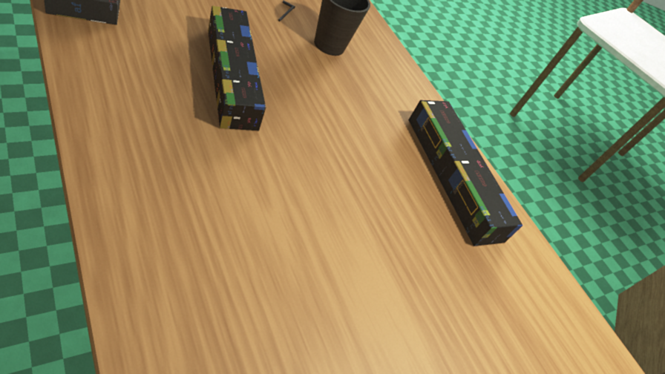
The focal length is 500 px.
the cup at 338,24 vs the box at 235,70 closest:
the box
estimated depth of the spot at 518,194:
178.8 cm
camera range to the spot at 501,202:
56.4 cm
the spot at 222,339 range from camera:
40.4 cm
farther from camera (the spot at 435,158 vs the spot at 373,1):
the spot at 373,1
